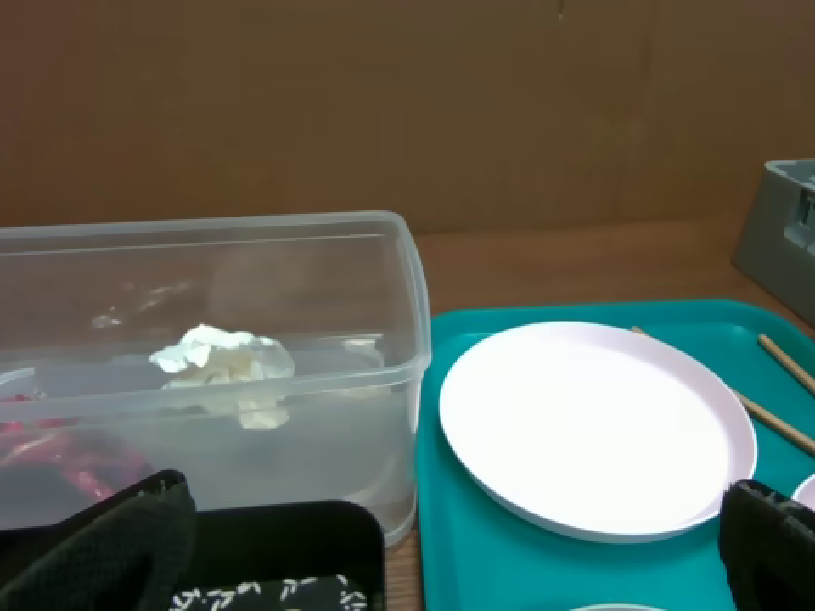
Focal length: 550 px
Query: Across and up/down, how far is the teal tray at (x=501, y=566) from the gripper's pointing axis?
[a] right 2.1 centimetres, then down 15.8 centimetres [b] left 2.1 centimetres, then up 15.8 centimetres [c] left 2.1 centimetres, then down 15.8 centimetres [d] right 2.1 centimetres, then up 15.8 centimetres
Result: [a] right 2.1 centimetres, then down 15.8 centimetres
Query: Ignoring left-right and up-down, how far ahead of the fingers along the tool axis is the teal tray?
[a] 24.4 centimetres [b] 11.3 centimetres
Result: [b] 11.3 centimetres
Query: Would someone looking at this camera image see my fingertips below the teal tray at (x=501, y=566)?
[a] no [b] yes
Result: [a] no
